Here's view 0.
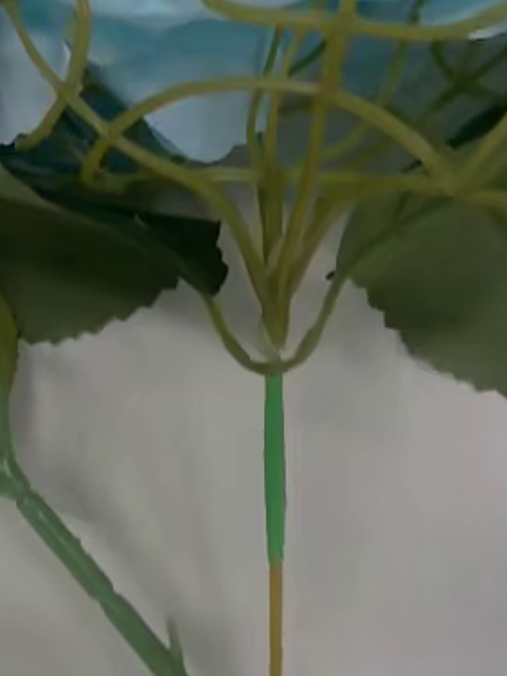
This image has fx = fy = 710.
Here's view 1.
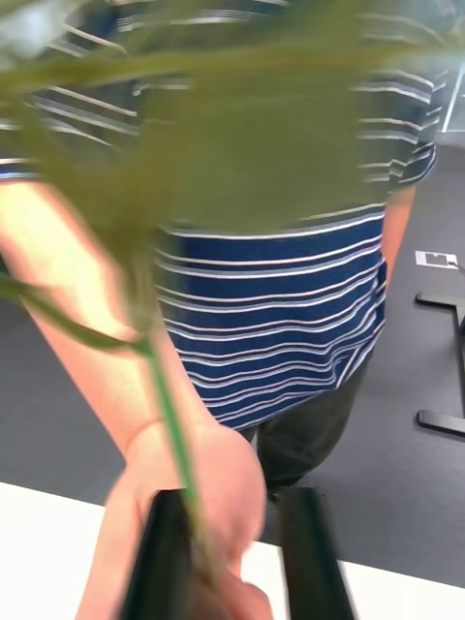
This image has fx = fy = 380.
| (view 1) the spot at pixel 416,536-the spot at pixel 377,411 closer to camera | The spot at pixel 416,536. |
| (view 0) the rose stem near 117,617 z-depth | 7.0in. |
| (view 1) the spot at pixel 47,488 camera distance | 50.1in. |
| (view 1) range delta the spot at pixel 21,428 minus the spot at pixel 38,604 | 40.1in. |
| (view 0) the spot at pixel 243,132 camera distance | 5.2in. |
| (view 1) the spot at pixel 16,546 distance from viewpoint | 18.9in. |
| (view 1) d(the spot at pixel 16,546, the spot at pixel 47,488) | 35.9in. |
